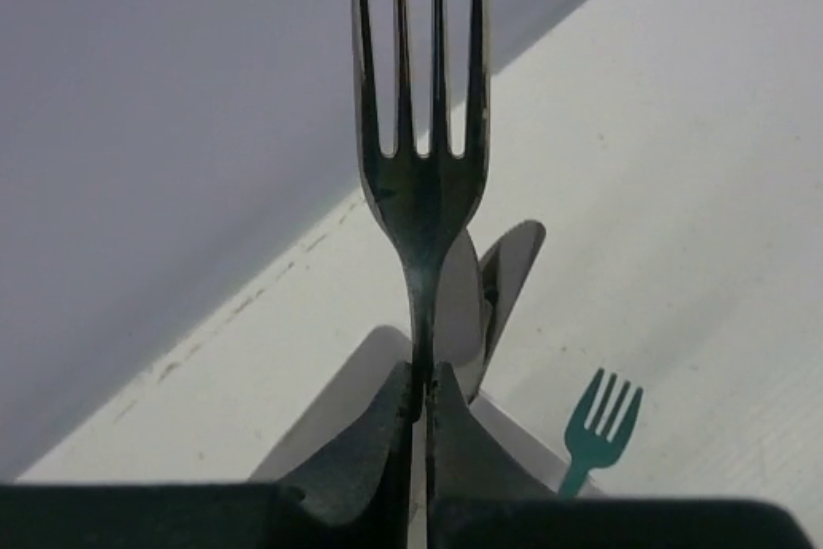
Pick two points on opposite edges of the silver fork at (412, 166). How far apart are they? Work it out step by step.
True size ≈ 2.6 cm
Endpoints: (360, 168), (486, 165)
Size in pixels = √((486 - 360)² + (168 - 165)²) = 126 px
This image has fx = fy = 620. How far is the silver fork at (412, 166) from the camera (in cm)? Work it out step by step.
Depth = focal length · true size / size in pixels = 620 · 2.6 / 126 = 12.8 cm
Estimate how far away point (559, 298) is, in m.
0.390
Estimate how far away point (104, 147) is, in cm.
39.2
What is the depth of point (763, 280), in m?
0.354
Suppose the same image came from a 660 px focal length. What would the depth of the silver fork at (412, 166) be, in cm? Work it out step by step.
Depth = focal length · true size / size in pixels = 660 · 2.6 / 126 = 13.6 cm
